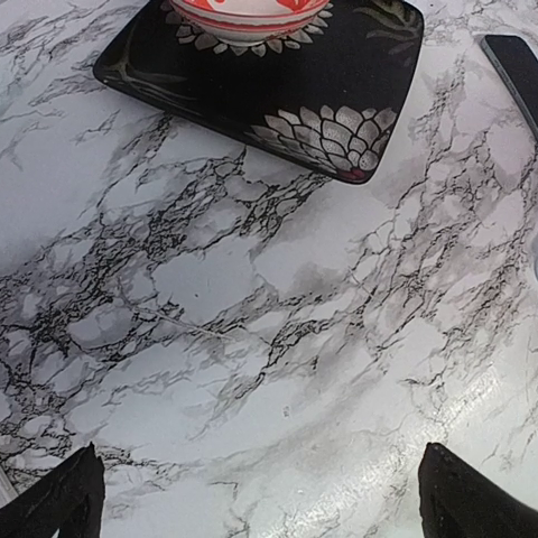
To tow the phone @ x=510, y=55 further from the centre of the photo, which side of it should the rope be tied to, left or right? right
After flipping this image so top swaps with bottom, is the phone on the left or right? right
